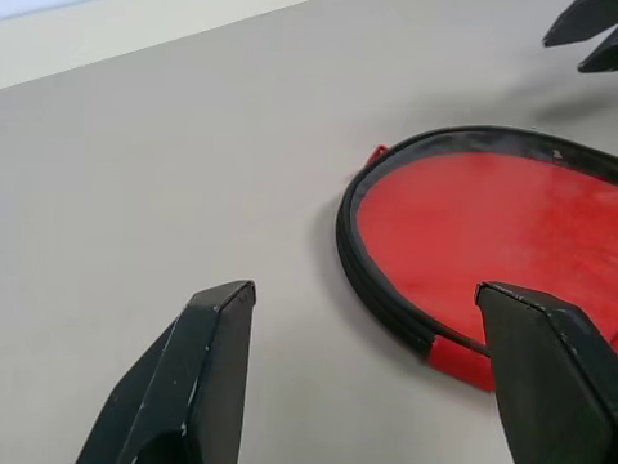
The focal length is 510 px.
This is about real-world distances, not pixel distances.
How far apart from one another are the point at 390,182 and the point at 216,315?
0.231m

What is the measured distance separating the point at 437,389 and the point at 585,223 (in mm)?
138

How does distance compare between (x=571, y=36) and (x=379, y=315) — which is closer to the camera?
(x=379, y=315)

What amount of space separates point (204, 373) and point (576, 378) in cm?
4.9

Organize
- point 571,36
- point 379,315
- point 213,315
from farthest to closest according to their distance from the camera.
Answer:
point 571,36 → point 379,315 → point 213,315

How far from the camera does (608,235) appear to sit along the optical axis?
0.264 meters

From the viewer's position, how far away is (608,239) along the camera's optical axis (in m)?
0.262

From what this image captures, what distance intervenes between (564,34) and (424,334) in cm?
25.2

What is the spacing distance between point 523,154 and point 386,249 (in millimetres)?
138

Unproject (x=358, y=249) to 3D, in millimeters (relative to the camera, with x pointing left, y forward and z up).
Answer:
(-23, 239, -8)

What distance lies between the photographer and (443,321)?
208 mm

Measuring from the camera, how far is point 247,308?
0.321 feet

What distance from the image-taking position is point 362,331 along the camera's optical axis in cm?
23.0

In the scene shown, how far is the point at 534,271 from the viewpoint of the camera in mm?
246

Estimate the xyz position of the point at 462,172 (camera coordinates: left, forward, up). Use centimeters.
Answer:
(-9.4, 30.9, 3.6)

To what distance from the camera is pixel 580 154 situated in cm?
31.0

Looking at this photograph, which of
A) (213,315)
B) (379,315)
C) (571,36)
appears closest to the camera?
(213,315)

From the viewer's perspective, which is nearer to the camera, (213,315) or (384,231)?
(213,315)

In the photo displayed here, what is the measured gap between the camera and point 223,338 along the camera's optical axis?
74 mm

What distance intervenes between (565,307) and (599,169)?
0.873 feet

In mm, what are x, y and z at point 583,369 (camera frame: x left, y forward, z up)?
(-36, 65, -18)

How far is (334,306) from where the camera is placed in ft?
0.800
